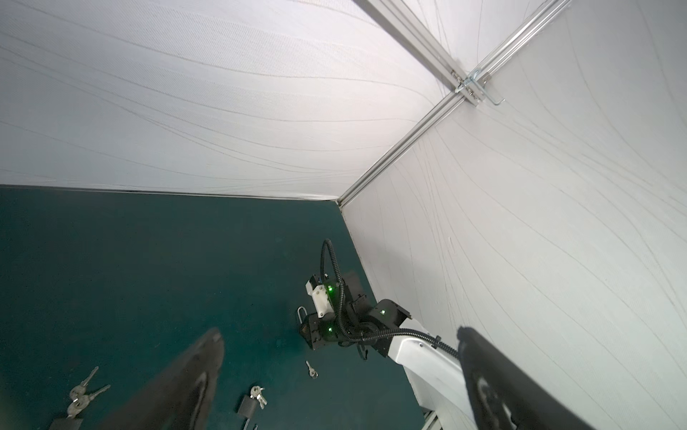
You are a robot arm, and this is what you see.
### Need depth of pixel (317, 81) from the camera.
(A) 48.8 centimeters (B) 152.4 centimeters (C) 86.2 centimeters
A

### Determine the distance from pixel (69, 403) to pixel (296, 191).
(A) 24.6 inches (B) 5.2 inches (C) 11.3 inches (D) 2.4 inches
A

